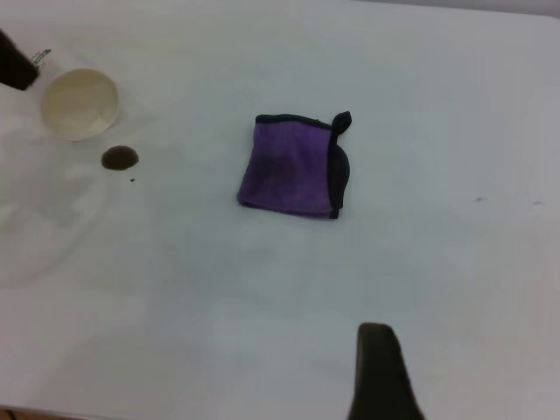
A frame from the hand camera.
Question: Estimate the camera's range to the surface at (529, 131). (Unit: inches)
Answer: 24

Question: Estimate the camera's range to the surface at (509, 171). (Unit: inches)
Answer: 23

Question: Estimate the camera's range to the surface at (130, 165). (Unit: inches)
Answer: 23

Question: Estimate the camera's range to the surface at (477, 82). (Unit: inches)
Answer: 26

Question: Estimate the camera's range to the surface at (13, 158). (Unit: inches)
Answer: 23

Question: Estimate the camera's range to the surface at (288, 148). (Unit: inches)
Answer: 23

